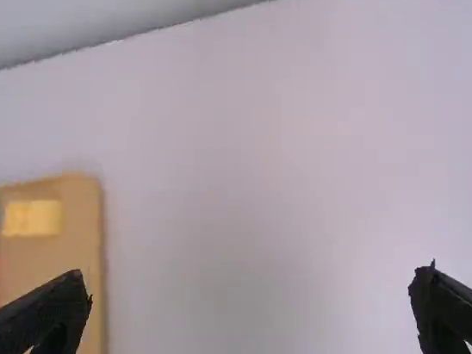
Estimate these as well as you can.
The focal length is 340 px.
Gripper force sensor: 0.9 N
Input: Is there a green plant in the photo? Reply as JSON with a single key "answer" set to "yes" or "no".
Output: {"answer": "no"}
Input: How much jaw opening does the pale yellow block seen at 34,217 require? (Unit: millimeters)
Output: 35 millimeters
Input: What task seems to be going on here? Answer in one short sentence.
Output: The gripper may be moving over the table to pick or place something, but the exact task isn't clear.
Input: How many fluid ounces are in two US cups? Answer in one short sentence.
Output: Two US cups hold 16 US fluid ounces.
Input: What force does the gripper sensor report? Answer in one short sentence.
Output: The gripper force sensor reports 0.9 N.
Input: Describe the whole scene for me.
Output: The view looks down on a mostly bare, pale grey surface, with a tan, box-like object at the left edge that has a pale yellow patch or block on it. Two dark gripper fingers show in the lower corners. The picture is rather blurry.
